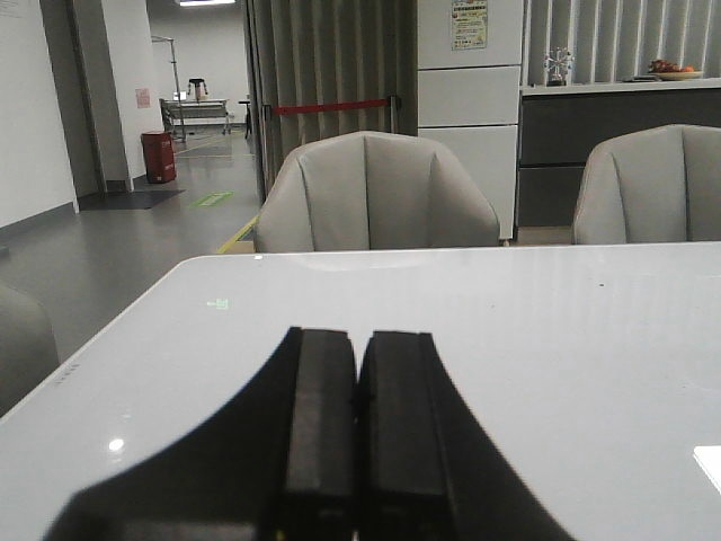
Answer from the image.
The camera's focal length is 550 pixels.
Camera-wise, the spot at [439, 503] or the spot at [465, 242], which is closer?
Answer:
the spot at [439, 503]
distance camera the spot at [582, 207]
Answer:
1.012 m
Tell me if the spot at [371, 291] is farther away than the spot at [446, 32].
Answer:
no
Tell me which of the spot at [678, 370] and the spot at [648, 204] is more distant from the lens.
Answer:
the spot at [648, 204]
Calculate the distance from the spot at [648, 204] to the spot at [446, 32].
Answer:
2.261 m
